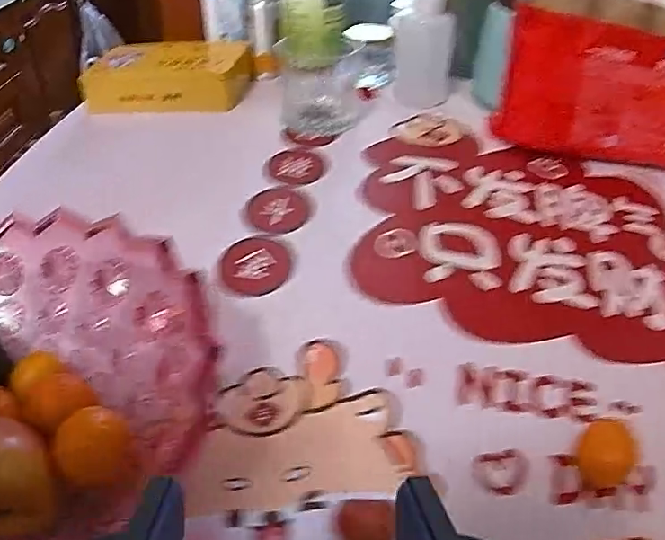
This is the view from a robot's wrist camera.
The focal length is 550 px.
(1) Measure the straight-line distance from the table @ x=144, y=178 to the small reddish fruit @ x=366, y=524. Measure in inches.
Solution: 14.5
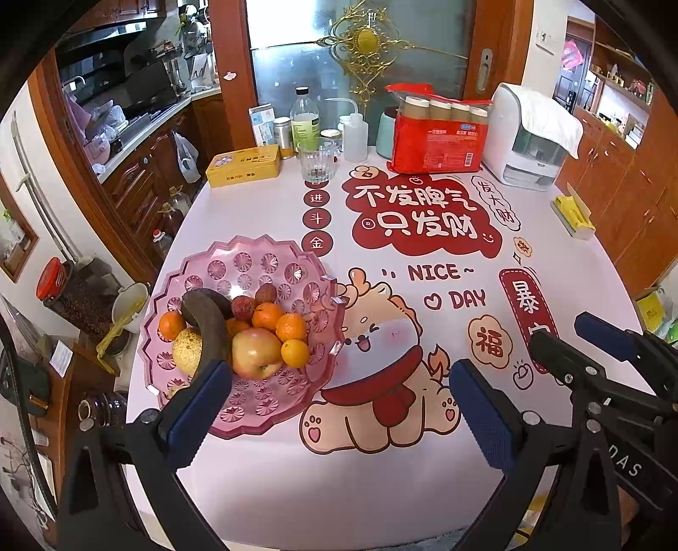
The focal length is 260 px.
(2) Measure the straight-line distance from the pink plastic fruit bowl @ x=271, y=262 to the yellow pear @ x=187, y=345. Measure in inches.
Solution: 6.6
